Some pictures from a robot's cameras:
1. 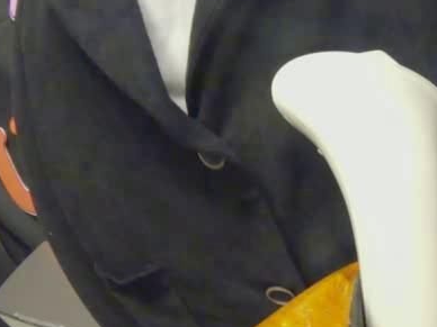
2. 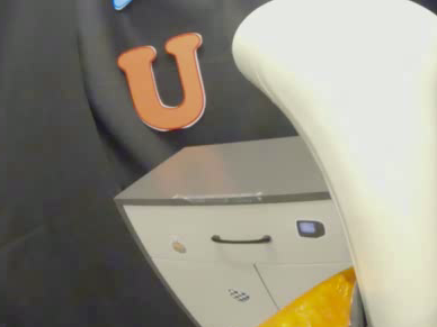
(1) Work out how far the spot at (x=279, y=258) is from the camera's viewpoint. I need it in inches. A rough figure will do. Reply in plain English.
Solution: In camera coordinates, the spot at (x=279, y=258) has a depth of 25 inches.
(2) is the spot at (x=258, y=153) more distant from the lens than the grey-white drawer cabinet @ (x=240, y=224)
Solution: yes
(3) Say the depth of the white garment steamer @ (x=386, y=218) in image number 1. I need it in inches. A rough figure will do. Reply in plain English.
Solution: The picture puts the white garment steamer @ (x=386, y=218) in image number 1 at a depth of 4 inches.
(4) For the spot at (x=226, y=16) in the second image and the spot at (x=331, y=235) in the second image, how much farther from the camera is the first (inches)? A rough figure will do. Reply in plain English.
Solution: The spot at (x=226, y=16) in the second image sits deeper in the scene than the spot at (x=331, y=235) in the second image, by 15 inches.
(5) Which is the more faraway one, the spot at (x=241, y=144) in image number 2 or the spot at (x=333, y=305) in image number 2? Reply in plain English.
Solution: Ranking the spot at (x=241, y=144) in image number 2 and the spot at (x=333, y=305) in image number 2 by depth, the farther comes out as the spot at (x=241, y=144) in image number 2.
